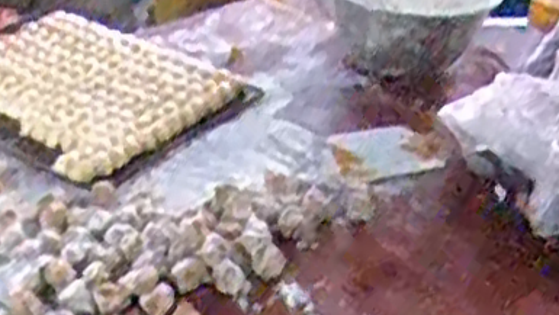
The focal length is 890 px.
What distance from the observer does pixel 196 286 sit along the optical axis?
886 millimetres

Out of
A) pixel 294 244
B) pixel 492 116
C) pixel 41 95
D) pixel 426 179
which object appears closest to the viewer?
pixel 492 116

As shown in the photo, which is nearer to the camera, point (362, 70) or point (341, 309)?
point (341, 309)

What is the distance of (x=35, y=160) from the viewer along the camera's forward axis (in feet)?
3.521

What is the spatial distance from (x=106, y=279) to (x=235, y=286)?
130 mm

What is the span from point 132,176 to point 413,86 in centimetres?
43.8

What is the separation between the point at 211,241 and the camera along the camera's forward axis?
91.7 cm

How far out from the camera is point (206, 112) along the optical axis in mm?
1177

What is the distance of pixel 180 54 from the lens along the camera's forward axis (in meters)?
1.334

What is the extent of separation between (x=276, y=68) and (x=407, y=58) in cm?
20.2

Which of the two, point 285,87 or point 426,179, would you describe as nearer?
point 426,179

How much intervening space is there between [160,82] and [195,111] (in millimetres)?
102

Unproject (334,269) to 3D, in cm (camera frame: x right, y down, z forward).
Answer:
(6.0, 12.1, 96.6)

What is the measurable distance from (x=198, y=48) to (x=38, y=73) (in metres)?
0.255

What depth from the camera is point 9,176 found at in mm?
1037

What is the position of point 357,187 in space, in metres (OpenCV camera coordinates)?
(0.093, 0.036, 1.060)

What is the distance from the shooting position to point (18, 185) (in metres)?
1.019

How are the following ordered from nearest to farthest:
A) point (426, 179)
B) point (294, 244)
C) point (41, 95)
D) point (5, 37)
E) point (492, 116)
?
point (492, 116)
point (294, 244)
point (426, 179)
point (41, 95)
point (5, 37)

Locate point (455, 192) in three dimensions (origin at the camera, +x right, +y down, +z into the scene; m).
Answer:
(0.208, 0.041, 1.060)

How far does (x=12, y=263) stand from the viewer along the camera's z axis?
900 mm

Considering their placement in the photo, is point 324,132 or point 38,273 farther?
point 324,132

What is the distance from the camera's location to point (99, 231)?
94.4 centimetres

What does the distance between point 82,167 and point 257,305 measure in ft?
0.987
